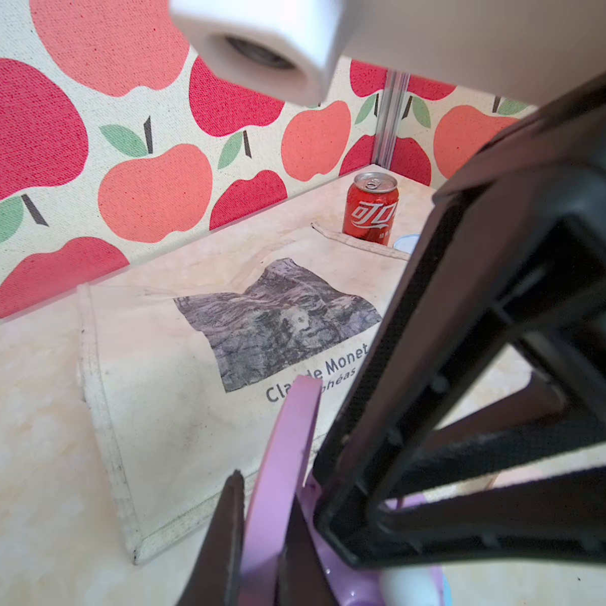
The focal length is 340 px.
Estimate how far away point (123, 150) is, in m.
0.473
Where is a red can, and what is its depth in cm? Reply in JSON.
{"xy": [373, 192], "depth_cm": 42.2}
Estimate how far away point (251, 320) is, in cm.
31.3
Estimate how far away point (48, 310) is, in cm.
45.4
